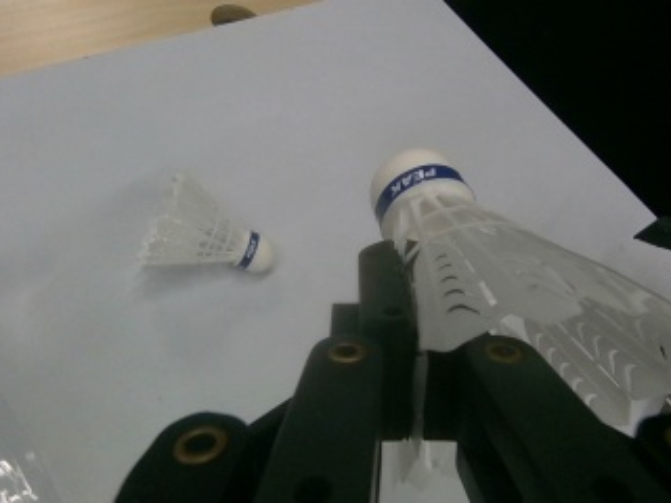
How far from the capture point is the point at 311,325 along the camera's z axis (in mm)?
308

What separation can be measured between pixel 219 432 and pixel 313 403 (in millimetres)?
13

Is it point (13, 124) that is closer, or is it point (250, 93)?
point (13, 124)

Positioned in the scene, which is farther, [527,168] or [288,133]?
[527,168]

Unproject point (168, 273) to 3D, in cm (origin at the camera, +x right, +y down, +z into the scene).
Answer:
(-10.6, 1.4, 29.5)

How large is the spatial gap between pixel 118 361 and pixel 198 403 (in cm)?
5.1

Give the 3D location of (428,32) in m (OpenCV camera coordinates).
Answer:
(0.104, -0.243, 0.500)

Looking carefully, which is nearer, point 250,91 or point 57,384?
point 57,384

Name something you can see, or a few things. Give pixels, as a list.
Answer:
- white plastic shuttlecock (495,273)

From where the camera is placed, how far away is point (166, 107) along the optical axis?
0.349 m

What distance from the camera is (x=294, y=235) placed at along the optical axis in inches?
13.23

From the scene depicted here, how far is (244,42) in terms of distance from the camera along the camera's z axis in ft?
1.326

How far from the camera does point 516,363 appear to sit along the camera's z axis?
69mm

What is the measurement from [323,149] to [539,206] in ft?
0.715

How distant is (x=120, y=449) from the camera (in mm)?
246

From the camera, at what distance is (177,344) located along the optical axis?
0.911 ft

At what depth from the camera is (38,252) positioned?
277 mm

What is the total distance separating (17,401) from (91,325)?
0.050 metres
